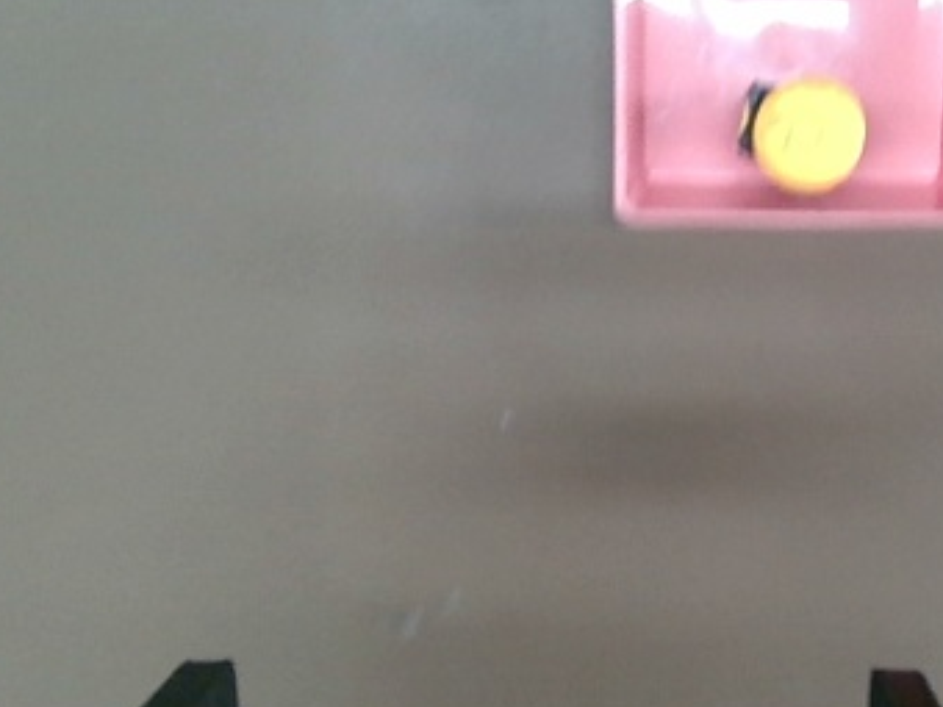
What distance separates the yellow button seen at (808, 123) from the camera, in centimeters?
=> 37.3
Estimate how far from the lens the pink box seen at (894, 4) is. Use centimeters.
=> 44.3
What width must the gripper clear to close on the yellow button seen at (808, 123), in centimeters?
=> 3.9
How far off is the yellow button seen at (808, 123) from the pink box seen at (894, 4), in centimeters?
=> 10.5
